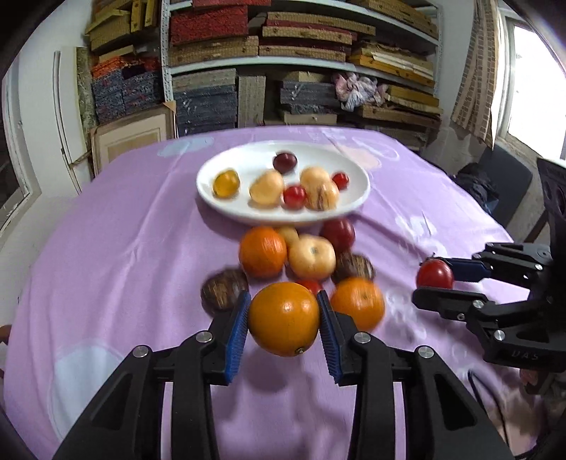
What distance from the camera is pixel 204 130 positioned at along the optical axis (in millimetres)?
1191

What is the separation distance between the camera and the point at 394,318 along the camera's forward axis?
176mm

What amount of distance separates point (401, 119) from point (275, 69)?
0.898 metres

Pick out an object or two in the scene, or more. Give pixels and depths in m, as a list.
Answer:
- white plate (226,206): 0.230 m
- purple cloth (123,254): 0.222 m

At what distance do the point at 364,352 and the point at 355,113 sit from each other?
57.91 inches

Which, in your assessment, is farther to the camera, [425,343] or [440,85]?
[440,85]

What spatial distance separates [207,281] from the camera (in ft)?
0.586

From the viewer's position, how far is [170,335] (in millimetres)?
158

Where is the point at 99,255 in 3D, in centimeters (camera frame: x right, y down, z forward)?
(-25.1, 2.0, 21.8)

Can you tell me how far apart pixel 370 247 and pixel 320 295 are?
0.524 feet

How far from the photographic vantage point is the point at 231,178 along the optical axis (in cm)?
27.5

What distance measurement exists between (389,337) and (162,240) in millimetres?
271

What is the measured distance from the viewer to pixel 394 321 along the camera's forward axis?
17.4 cm

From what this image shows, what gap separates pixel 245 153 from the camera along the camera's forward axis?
376 mm

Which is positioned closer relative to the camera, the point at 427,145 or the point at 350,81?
the point at 350,81

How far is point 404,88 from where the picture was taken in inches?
41.39

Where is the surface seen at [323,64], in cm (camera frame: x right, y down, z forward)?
(24.1, -106.9, 98.5)

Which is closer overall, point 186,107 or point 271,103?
point 186,107
